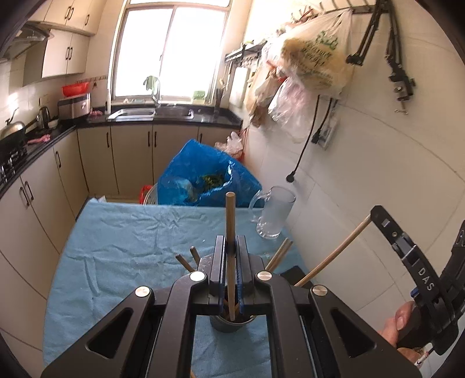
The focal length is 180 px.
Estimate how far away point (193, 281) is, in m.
0.073
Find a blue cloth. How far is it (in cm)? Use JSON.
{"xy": [120, 247], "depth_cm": 39.6}
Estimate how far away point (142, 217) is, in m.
0.504
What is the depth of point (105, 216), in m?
0.463
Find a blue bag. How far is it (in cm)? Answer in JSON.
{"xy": [181, 184], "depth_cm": 77.3}
